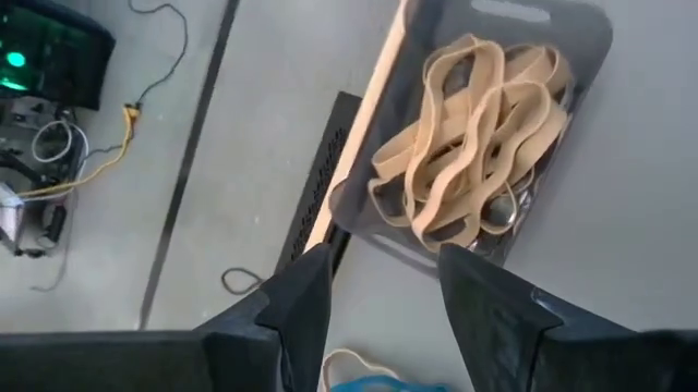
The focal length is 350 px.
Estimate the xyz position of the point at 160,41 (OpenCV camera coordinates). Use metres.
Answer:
(-1.001, -0.826, 1.829)

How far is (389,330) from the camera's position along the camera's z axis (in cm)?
34.2

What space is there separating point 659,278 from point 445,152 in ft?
0.58

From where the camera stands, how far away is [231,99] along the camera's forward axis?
1588 millimetres

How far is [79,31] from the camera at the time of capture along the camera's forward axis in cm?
191.6

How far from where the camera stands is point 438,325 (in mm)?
321

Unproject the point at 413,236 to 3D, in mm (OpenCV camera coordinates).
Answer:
(50, 30, 288)

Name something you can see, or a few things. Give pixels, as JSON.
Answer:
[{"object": "tan rubber bands", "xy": [469, 143]}]

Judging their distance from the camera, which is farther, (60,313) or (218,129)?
(60,313)

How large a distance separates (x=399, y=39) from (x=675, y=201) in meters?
0.25

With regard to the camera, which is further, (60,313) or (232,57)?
(60,313)

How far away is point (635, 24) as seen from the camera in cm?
25.9

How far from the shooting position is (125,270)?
1.95 meters

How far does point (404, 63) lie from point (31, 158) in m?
2.89

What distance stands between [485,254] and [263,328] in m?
0.26

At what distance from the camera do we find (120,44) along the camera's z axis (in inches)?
78.45

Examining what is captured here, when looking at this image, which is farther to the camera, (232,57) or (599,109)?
(232,57)

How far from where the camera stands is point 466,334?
0.09m
